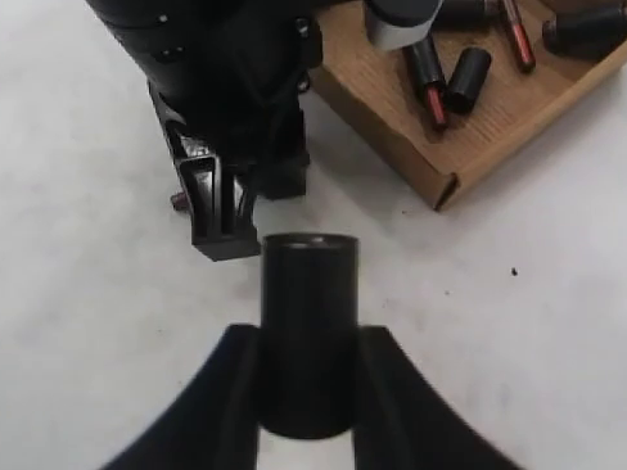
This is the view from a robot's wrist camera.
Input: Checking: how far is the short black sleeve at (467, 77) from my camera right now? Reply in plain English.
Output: 0.331 m from the camera.
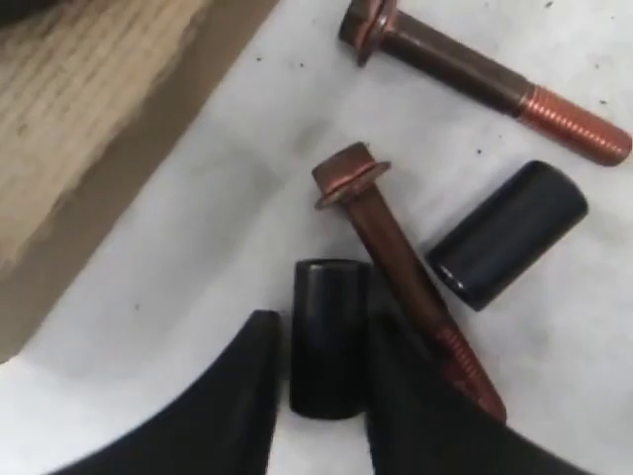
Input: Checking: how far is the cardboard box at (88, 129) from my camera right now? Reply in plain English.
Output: 0.127 m from the camera.
